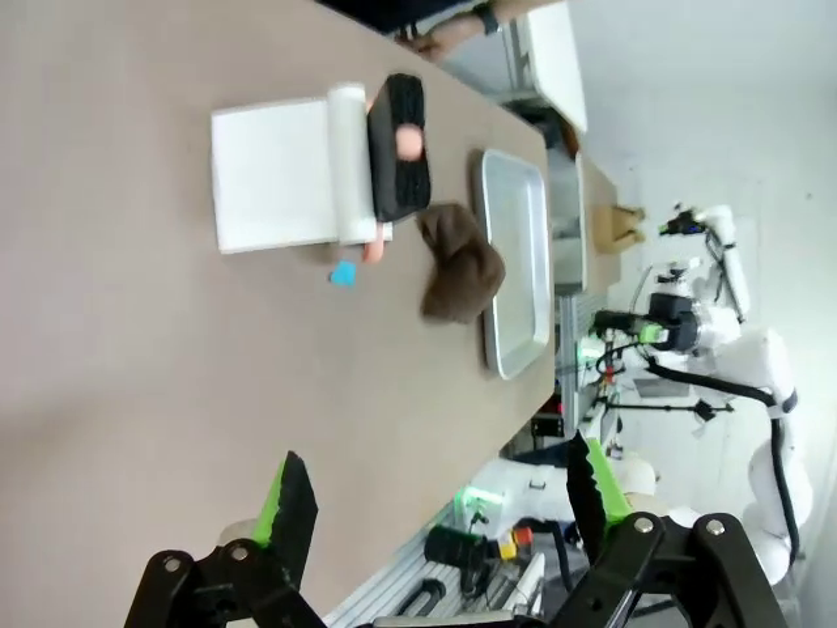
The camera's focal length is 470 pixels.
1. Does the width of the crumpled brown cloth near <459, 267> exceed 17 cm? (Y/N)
N.
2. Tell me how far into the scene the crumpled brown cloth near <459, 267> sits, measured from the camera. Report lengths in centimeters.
I'd say 56.1 cm.
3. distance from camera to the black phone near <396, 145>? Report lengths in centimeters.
It's 24.7 cm away.
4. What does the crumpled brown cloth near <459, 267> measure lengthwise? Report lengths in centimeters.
Estimated 14.4 cm.
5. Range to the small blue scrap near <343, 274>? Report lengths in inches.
Close to 16.6 in.
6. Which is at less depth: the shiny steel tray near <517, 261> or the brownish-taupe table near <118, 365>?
Looks like the brownish-taupe table.
